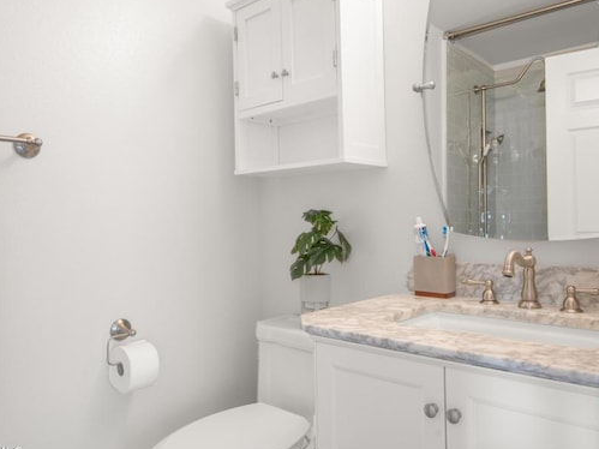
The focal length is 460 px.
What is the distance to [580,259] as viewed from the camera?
118 centimetres

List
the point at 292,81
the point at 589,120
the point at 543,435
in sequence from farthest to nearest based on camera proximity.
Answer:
1. the point at 292,81
2. the point at 589,120
3. the point at 543,435

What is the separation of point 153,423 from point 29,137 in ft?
3.41

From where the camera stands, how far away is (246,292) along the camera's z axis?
1.98 metres

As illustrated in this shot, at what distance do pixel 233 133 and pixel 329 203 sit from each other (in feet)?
1.73

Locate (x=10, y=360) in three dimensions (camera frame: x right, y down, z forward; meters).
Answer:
(-0.83, 0.39, 1.37)

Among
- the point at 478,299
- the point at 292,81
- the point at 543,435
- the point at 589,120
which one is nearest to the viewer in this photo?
the point at 543,435

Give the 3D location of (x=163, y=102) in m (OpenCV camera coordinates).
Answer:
(-0.50, -0.45, 1.72)

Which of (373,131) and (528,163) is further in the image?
(373,131)

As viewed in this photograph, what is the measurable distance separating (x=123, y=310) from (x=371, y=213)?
92 cm

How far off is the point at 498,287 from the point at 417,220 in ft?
1.01

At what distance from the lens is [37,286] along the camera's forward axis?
143cm

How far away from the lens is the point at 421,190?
1.49 meters

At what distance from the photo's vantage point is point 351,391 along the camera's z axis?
102 cm

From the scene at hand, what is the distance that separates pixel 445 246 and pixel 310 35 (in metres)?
0.81

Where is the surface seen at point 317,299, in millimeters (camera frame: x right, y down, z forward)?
(66, 268, 1647)

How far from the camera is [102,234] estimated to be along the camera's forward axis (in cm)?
157

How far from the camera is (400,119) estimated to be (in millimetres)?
1533

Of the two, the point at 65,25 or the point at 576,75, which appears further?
the point at 65,25

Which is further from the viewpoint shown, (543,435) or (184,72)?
(184,72)

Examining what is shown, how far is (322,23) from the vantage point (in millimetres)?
1475

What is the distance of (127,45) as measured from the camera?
1.63 metres

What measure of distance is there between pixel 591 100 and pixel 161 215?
140 cm
